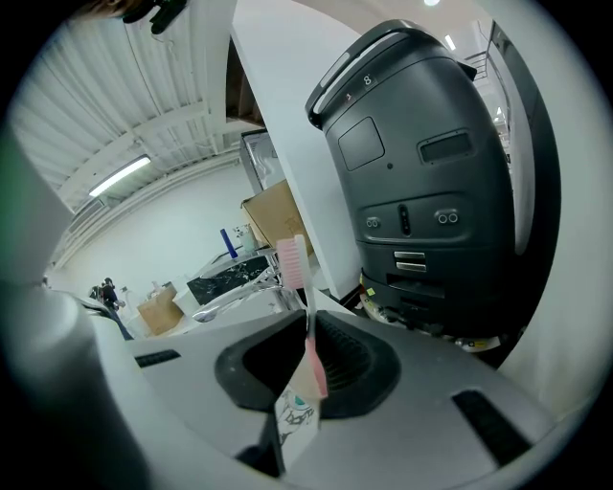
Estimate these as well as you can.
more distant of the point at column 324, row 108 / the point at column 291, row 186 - The point at column 291, row 186
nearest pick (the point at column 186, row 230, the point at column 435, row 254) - The point at column 435, row 254
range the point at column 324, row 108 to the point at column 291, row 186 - 382 mm
